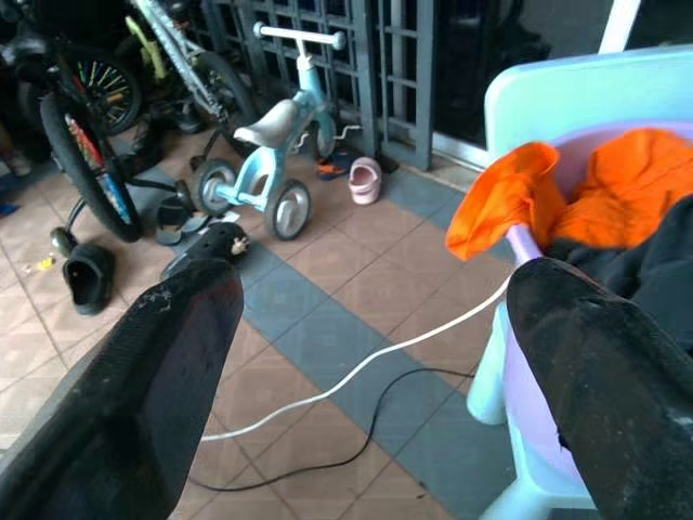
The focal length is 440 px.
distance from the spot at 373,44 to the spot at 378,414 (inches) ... 38.9
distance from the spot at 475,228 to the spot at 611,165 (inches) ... 7.9
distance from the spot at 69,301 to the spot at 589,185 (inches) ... 48.9
